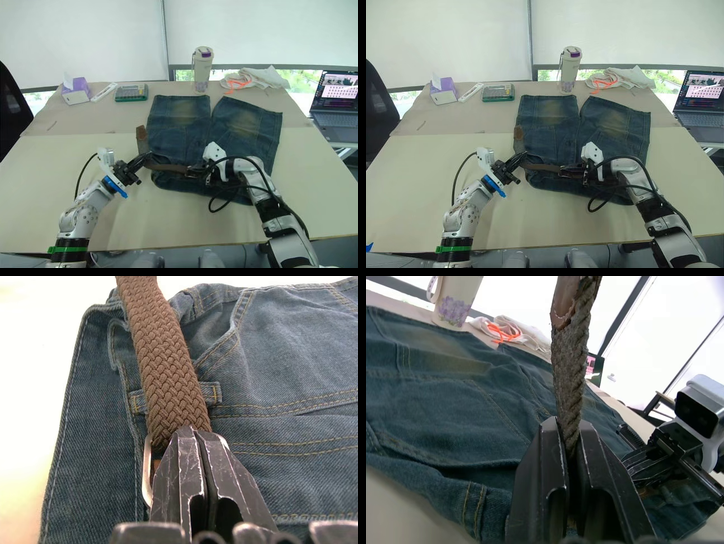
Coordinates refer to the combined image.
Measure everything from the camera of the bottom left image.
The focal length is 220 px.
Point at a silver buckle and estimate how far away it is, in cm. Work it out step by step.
Pixel: (146, 469)
Edges: (146, 436), (147, 506)
Size in pixels = sqrt((147 - 146)^2 + (506 - 436)^2) = 70 px
Real size: about 3.0 cm
Distance from the camera = focal length * real size / size in pixels = 220 * 3.0 / 70 = 9.4 cm
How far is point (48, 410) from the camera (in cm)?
13.0
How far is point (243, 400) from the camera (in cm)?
12.8
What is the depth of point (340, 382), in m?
0.150
